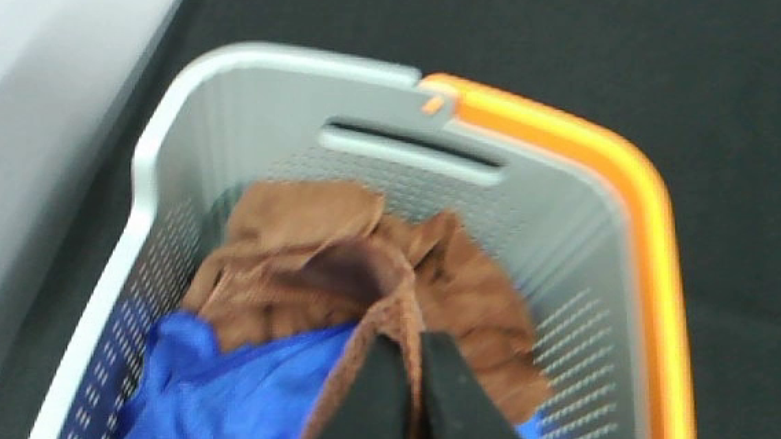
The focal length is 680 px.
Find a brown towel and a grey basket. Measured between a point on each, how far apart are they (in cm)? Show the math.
Brown towel: pixel (308, 259), depth ≈ 42.0 cm
Grey basket: pixel (253, 112), depth ≈ 38.2 cm
Offset across the image ≈ 9.0 cm
Depth offset = 42.0 − 38.2 = 3.8 cm
Total distance = √(offset across the image² + depth offset²) = √(9.0² + 3.8²) = 9.8 cm
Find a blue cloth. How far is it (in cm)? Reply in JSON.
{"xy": [211, 424], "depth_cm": 36.5}
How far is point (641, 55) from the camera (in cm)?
68.0
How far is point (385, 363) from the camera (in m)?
0.103
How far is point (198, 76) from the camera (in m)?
0.341
